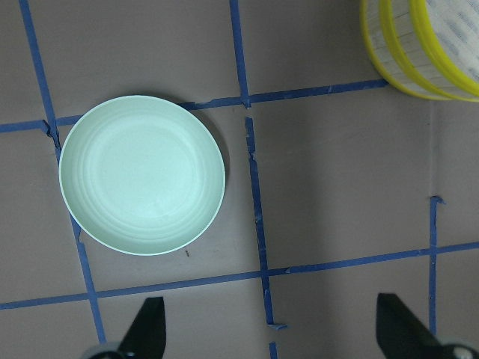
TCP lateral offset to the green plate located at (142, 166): left 14.0 centimetres
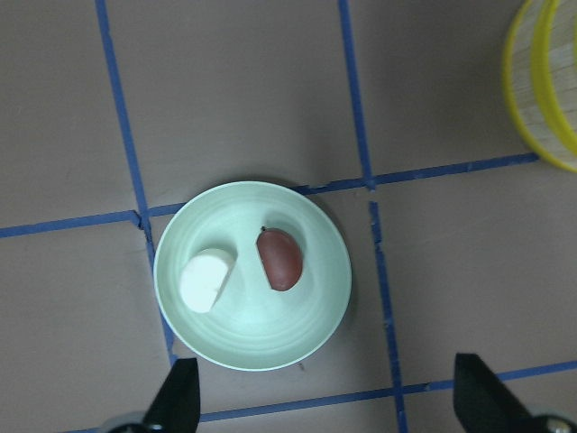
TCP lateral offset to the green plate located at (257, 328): left 5.1 centimetres
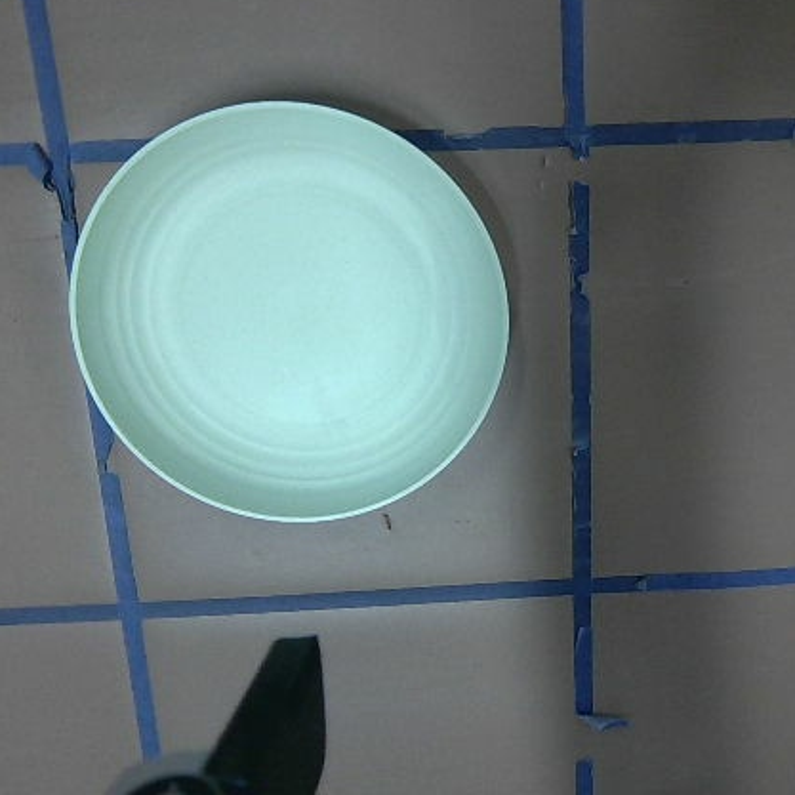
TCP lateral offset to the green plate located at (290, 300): left 12.4 centimetres
